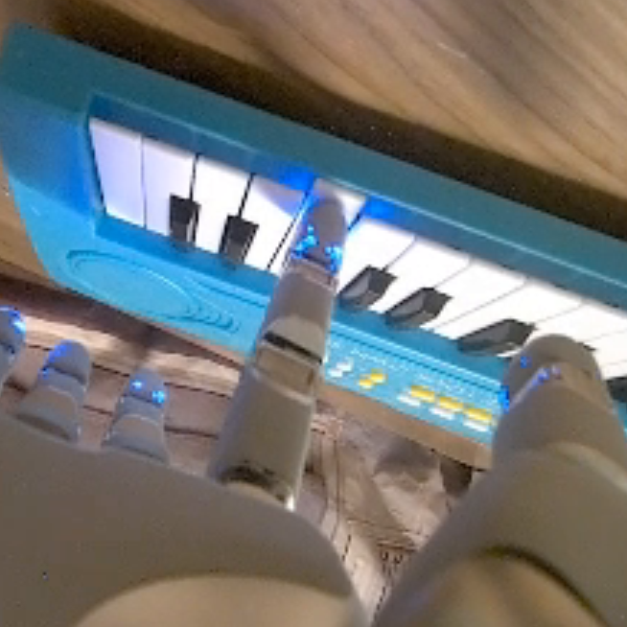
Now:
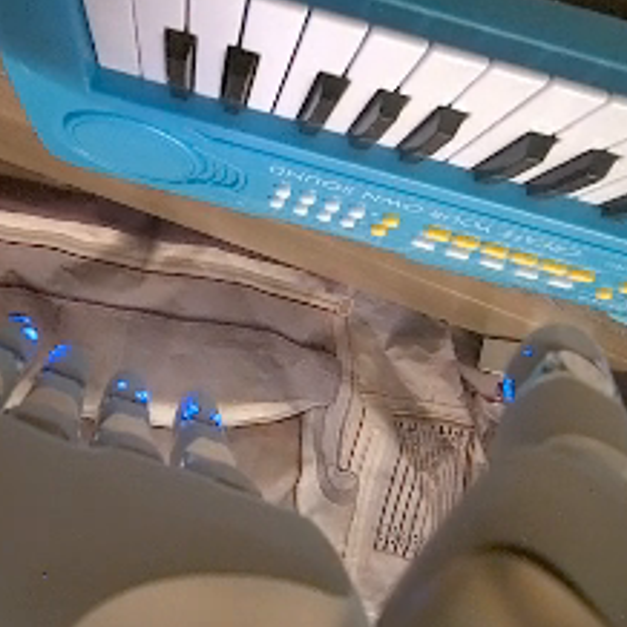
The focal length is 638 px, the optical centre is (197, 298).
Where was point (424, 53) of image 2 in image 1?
[411, 243]
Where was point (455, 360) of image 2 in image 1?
[444, 492]
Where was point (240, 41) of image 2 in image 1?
[240, 213]
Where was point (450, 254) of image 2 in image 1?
[435, 412]
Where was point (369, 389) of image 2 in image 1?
[355, 516]
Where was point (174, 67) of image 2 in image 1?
[177, 227]
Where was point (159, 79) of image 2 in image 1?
[162, 232]
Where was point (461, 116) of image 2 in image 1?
[445, 298]
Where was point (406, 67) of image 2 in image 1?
[394, 253]
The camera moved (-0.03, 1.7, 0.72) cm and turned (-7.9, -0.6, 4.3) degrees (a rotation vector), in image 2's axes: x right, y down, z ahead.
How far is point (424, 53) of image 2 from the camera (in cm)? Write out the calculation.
Same point in image 1: (411, 243)
Lens distortion: small, but non-square pixels can throw off triangulation
Estimated depth ≈ 17.2 cm
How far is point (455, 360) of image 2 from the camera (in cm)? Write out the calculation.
Same point in image 1: (444, 492)
Lens distortion: small, but non-square pixels can throw off triangulation
Estimated depth ≈ 90.9 cm
